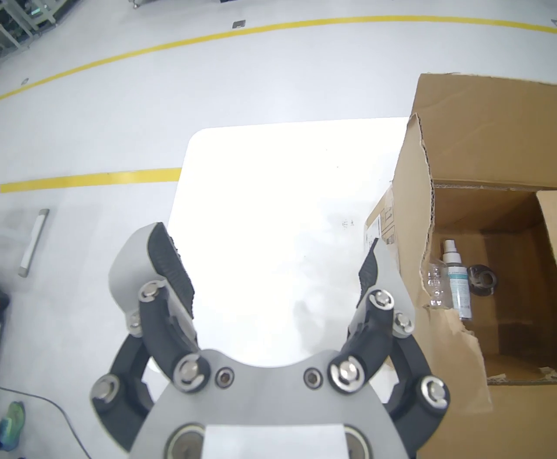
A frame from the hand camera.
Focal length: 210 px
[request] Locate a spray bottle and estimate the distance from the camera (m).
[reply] (457,282), 0.3 m
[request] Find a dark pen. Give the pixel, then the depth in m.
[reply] I can't answer that: there isn't a dark pen in the photo.
